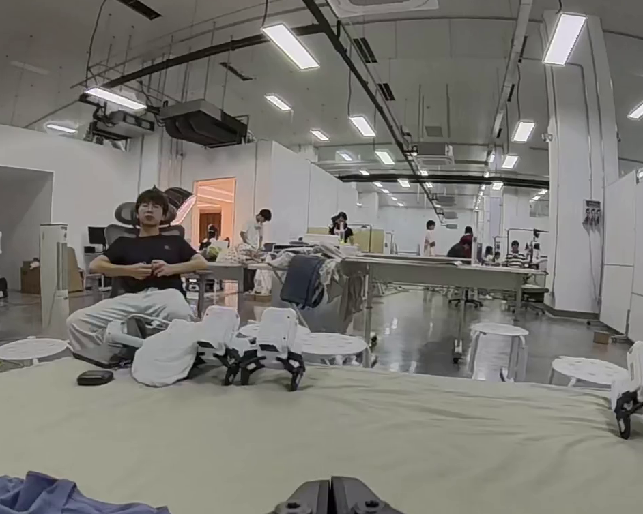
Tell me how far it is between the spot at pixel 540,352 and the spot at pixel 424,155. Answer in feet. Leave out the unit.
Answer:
16.7
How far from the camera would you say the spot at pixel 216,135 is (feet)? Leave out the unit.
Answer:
24.2
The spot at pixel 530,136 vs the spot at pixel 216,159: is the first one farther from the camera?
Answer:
nope
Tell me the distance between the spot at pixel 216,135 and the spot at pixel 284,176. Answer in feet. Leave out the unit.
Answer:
5.3
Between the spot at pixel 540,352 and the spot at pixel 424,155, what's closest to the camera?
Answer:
spot at pixel 540,352
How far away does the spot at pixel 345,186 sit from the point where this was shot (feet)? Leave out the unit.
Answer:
25.8
